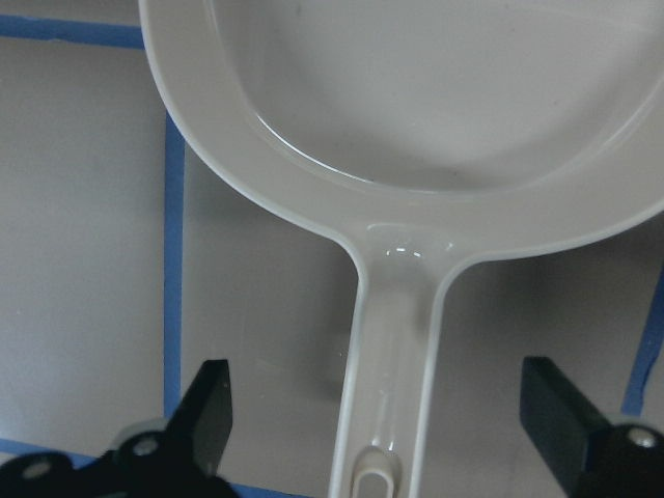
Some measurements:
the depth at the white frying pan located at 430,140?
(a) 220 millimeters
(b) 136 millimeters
a
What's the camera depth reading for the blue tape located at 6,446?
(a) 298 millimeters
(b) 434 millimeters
a
